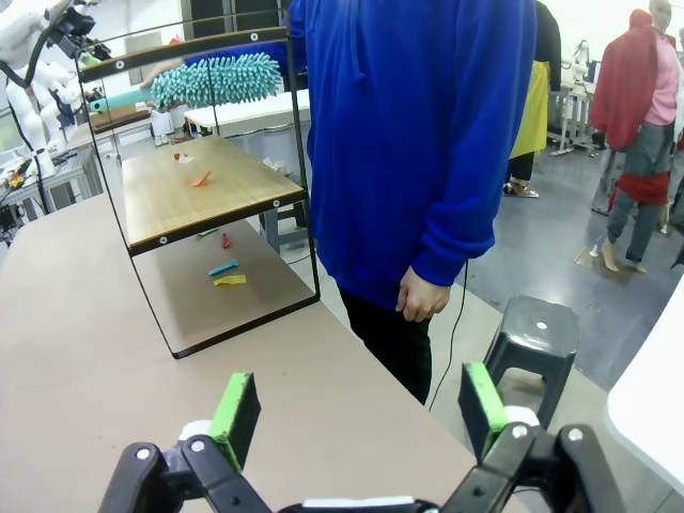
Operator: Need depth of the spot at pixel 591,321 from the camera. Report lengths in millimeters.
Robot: About 1592 mm
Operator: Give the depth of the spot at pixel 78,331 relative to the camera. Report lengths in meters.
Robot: About 0.479 m
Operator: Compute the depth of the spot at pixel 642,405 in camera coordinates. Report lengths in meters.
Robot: About 0.317 m
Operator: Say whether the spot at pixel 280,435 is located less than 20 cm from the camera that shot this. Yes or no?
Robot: No
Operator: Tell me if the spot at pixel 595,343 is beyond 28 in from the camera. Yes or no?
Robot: Yes
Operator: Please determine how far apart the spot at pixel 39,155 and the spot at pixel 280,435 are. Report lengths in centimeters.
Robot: About 214.0 cm
